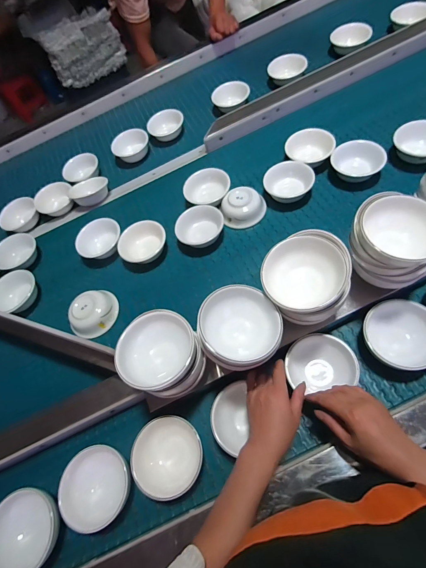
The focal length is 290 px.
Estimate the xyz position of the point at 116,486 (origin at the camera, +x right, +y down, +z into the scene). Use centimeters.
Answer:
(-16.6, 34.8, 48.2)

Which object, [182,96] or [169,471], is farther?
[182,96]

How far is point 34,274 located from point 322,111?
854 mm

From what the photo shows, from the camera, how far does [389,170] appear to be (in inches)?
26.56

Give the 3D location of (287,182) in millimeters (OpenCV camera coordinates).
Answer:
(171, -232, 679)

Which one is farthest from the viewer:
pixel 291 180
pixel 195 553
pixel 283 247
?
pixel 291 180

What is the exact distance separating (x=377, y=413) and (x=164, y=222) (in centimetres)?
59.2

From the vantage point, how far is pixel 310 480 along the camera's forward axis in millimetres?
395

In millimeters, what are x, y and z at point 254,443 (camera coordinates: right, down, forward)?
(55, 215, 377)

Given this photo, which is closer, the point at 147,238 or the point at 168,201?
the point at 147,238

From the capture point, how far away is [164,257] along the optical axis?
0.689 meters

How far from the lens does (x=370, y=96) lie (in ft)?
2.622

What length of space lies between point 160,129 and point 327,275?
28.82 inches

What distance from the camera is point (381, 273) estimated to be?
0.460 m

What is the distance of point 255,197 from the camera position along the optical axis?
0.674 meters

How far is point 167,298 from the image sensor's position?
24.91 inches

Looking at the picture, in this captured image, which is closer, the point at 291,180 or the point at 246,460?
the point at 246,460

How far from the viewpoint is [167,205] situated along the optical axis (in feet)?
2.510

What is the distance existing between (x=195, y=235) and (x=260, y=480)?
49.0cm

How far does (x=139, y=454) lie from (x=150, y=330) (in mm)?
203

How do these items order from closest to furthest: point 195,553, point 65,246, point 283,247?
point 195,553 < point 283,247 < point 65,246

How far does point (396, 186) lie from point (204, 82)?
0.737 metres

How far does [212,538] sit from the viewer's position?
0.322 meters
